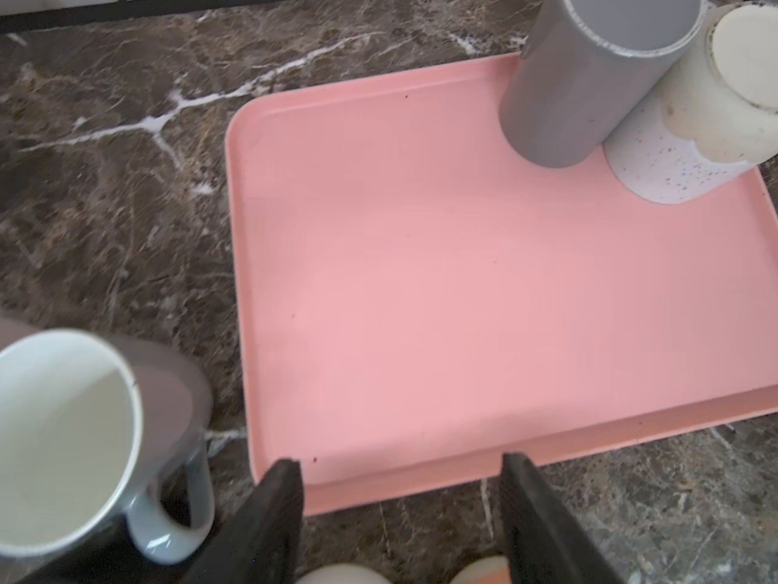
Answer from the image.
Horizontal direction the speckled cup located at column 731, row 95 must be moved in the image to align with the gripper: left.
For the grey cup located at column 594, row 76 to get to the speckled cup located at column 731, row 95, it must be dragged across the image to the right.
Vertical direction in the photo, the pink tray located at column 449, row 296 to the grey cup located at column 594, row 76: up.
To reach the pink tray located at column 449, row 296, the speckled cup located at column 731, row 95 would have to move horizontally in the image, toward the left.
